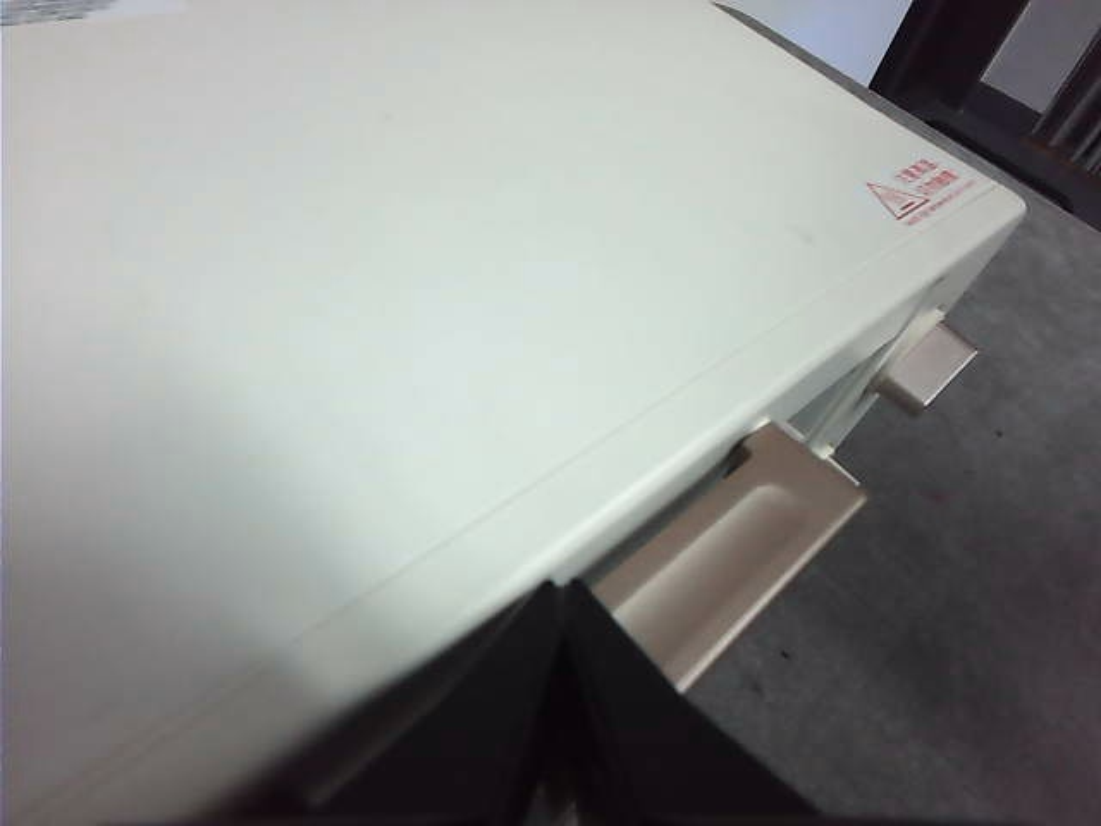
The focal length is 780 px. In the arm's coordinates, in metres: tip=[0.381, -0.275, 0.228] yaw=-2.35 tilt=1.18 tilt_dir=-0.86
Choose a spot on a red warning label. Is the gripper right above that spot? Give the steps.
Red warning label: at (921, 191)
Where the gripper would land: (569, 601)
Offset right in the image: about 0.106 m
Offset up in the image: about 0.146 m
Image right, in the arm's axes = (cos(yaw), sin(yaw)) = (cos(-2.35), sin(-2.35)) = (-0.703, -0.711)
Image up, in the arm's axes = (-sin(yaw), cos(yaw)) = (0.711, -0.703)
Move = offset right * image right + offset up * image up = 0.106 * (-0.703, -0.711) + 0.146 * (0.711, -0.703) = (0.029, -0.178) m
Goal = tip + move = (0.381, -0.275) + (0.029, -0.178) = (0.410, -0.453) m
Distance to move = sqrt(0.029^2 + (-0.178)^2) = 0.180 m
Lined up (within 0.02 m)? 0.180 >= 0.02, so no
